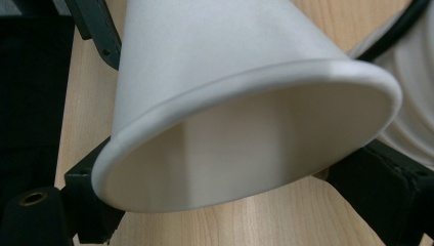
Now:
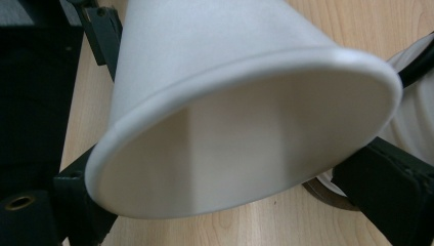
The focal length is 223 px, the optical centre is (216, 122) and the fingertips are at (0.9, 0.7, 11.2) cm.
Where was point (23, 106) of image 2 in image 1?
[17, 92]
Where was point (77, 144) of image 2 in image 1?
[74, 127]
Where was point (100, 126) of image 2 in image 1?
[97, 110]
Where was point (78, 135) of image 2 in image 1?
[75, 119]
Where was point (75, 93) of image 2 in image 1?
[70, 78]
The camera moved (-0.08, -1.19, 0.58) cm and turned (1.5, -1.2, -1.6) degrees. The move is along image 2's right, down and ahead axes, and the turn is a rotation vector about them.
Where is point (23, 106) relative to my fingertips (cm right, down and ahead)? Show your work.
Match in image 1: (17, 92)
Lens distortion: small
With the camera's turn undone = (17, 92) rotated by (-1.5, 1.2, 1.6) degrees = (27, 93)
Shift in y = 93 − 106 = -13 px
Pixels from centre = 93 − 122 = -29 px
Depth = (focal length × move down − pixels from centre × move ahead) / shift = (223 × (-1.19) − (-29) × 0.58) / (-13) = (-265.37 − (-16.82)) / (-13) = -248.55 / (-13) = 19.1 cm
Right of the camera ≈ -16.7 cm
Down from the camera ≈ -1.4 cm
Offset = (right, down, depth) − fingertips = (-16.7, -1.4, 19.1) − (0.9, 0.7, 11.2) = (-17.6, -2.1, 7.9) cm
Would closing now pinch that exact spot? no
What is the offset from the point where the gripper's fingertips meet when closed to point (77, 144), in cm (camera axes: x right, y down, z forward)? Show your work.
Match in image 1: (74, 127)
Lens distortion: small
With the camera's turn undone = (74, 127) rotated by (-1.5, 1.2, 1.6) degrees = (80, 129)
Shift in y = 129 − 144 = -15 px
Pixels from centre = 129 − 122 = 7 px
Depth = (focal length × move down − pixels from centre × move ahead) / shift = (223 × (-1.19) − 7 × 0.58) / (-15) = (-265.37 − 4.06) / (-15) = -269.43 / (-15) = 18.0 cm
Right of the camera ≈ -11.4 cm
Down from the camera ≈ 1.7 cm
Offset = (right, down, depth) − fingertips = (-11.4, 1.7, 18.0) − (0.9, 0.7, 11.2) = (-12.3, 1.0, 6.8) cm
Would closing now pinch that exact spot? no
